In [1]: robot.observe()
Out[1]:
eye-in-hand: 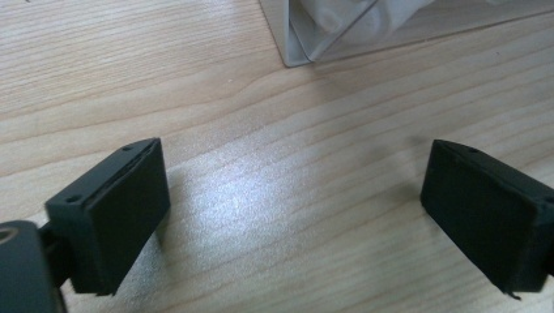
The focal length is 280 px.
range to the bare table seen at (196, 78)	4.7 inches
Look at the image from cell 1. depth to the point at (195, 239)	3.7 inches
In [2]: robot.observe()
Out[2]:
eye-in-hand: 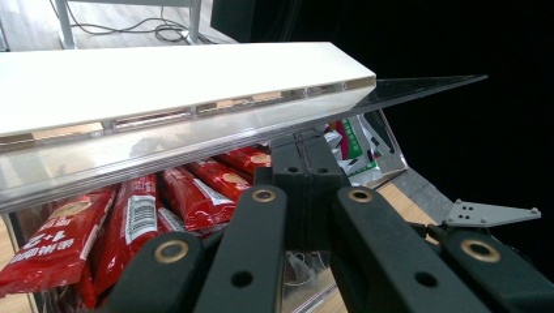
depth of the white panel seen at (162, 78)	6.6 inches
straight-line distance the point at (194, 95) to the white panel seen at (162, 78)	0.9 inches
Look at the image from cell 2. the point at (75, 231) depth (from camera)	4.2 inches
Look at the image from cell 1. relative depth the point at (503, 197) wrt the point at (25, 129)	-1.8 inches
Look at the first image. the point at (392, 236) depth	3.8 inches
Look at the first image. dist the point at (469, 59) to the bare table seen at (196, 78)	4.8 inches
